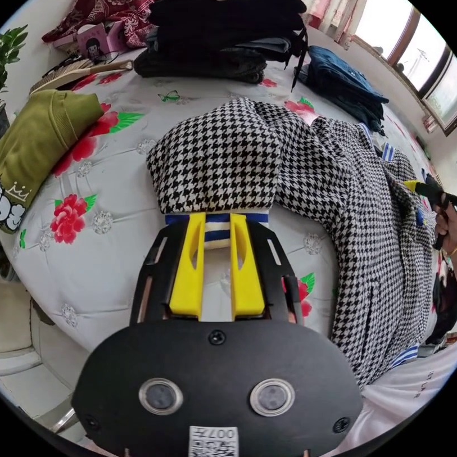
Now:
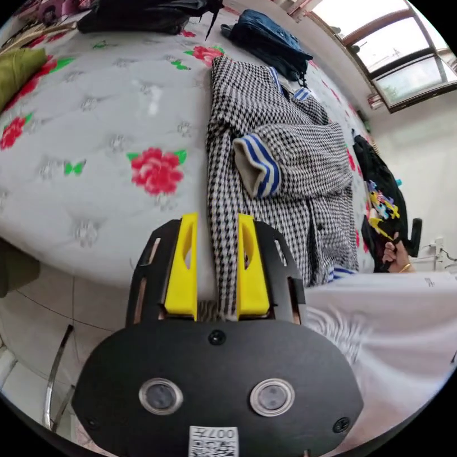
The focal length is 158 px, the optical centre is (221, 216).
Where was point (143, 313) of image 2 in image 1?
on the gripper
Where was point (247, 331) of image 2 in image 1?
on the gripper
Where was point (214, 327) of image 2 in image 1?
on the gripper
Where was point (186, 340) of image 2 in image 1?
on the gripper
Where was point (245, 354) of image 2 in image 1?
on the gripper
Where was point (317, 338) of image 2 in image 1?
on the gripper
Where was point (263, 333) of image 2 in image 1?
on the gripper
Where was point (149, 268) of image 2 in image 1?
on the gripper
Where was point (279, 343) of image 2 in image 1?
on the gripper
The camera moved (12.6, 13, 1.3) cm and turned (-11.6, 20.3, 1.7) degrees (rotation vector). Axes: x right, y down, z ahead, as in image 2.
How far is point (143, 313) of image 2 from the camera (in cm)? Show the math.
Match in image 1: it moves with the camera, so can't triangulate
Depth ≈ 5.7 cm
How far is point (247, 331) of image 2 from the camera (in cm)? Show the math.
Match in image 1: it moves with the camera, so can't triangulate
Depth ≈ 4.9 cm
